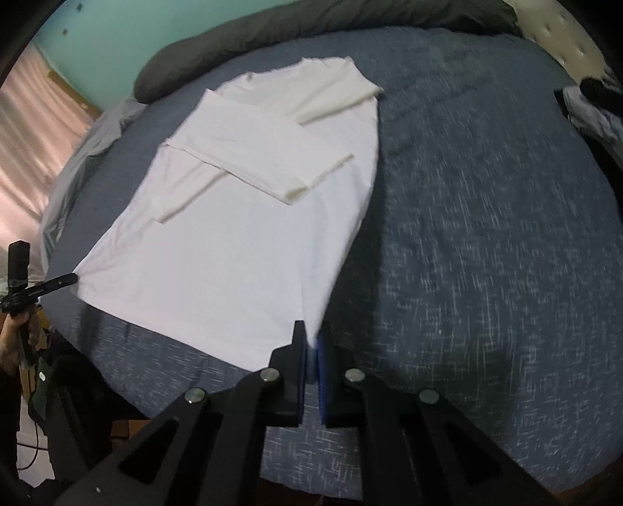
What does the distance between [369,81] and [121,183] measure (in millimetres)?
675

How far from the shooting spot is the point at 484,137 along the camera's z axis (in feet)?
0.71

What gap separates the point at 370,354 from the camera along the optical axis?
16.7 cm

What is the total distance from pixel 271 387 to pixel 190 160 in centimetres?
42.9

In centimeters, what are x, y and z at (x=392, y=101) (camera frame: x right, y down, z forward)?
(12.8, -25.5, 29.2)

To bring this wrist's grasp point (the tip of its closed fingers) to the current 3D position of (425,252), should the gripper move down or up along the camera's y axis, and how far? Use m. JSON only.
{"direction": "up", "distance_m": 0.047}

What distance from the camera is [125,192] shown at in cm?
45.6

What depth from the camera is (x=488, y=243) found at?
16.8 cm

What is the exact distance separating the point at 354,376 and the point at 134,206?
0.49 meters

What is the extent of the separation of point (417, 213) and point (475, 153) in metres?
0.13

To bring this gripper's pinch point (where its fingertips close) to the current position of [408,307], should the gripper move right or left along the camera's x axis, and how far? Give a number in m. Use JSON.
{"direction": "right", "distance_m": 0.075}

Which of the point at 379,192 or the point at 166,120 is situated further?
the point at 166,120

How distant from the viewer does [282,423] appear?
0.06 m

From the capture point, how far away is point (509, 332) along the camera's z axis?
131 millimetres

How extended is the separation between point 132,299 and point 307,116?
372 mm

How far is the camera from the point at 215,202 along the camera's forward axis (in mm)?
300

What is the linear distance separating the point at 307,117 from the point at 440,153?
7.88 inches

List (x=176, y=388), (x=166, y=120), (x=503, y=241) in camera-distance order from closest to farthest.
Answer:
(x=503, y=241)
(x=176, y=388)
(x=166, y=120)

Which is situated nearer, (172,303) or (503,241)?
(503,241)

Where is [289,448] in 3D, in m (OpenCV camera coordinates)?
(-0.016, 0.144, 0.146)

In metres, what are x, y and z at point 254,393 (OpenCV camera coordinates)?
(-0.018, 0.041, 0.067)

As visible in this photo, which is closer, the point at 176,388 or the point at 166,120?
the point at 176,388

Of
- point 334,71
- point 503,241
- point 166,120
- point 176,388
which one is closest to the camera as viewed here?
point 503,241

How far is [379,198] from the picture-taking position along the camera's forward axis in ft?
0.75

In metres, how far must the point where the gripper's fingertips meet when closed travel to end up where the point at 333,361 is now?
0.04

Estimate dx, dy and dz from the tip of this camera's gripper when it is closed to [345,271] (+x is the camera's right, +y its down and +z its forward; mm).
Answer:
(29, -30, 76)

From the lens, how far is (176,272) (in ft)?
0.88
